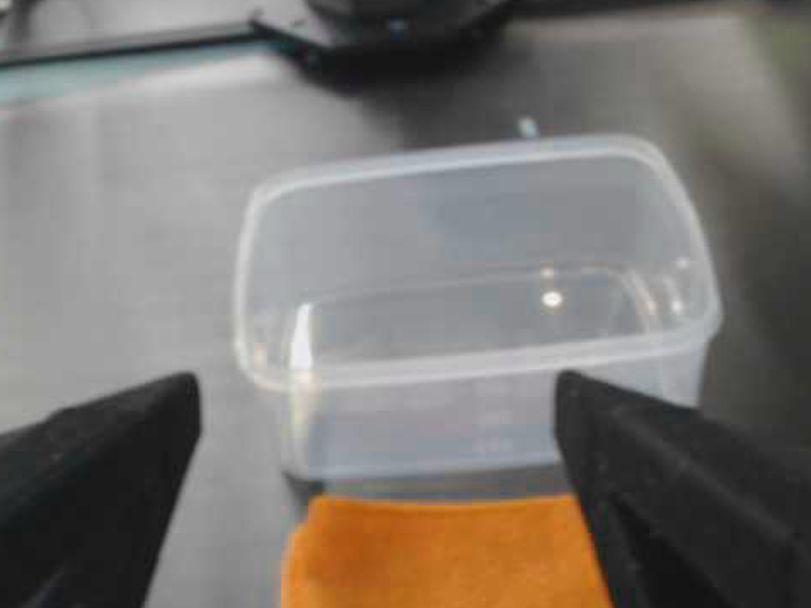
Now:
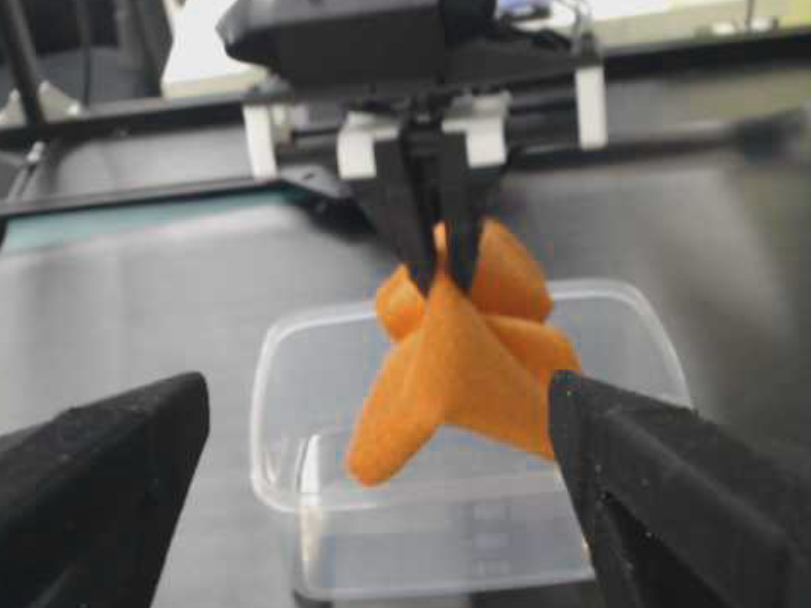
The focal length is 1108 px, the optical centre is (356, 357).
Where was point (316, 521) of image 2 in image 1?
[307, 399]
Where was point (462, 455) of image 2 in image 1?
[463, 326]
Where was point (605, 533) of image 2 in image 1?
on the gripper
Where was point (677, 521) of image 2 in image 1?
on the gripper
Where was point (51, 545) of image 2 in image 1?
on the gripper
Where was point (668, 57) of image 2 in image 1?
out of view
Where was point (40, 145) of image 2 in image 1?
out of view
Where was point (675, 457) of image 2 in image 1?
on the gripper
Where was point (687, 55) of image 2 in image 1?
out of view
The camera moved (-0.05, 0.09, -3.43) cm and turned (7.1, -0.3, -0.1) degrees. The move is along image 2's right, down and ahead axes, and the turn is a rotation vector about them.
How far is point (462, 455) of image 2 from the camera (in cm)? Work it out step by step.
In image 1: (463, 326)
Lens distortion: small
With the camera's turn undone = (463, 326) rotated by (-7.1, 0.3, 0.1) degrees = (469, 464)
Shift in y = 464 − 455 = 9 px, too small to triangulate
Depth ≈ 52.5 cm
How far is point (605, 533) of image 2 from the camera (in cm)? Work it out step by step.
In image 1: it moves with the camera, so can't triangulate
Depth ≈ 13.2 cm
